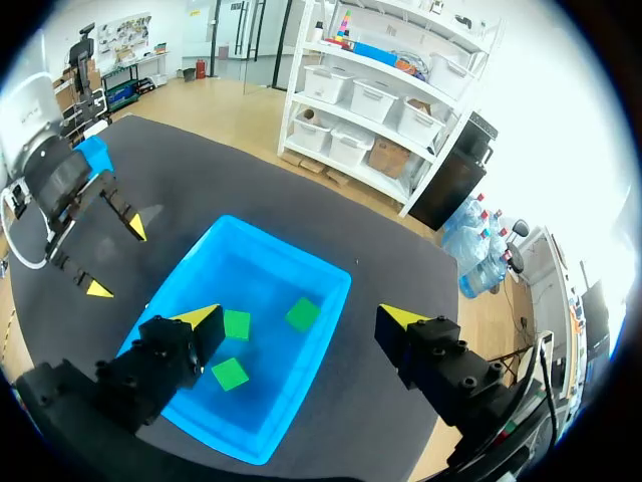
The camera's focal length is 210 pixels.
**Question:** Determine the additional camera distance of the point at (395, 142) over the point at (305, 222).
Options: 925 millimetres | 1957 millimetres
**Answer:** 925 millimetres

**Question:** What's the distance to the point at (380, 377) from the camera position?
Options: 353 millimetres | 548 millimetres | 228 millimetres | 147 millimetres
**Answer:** 228 millimetres

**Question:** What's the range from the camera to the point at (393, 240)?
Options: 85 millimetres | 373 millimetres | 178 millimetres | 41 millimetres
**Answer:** 373 millimetres

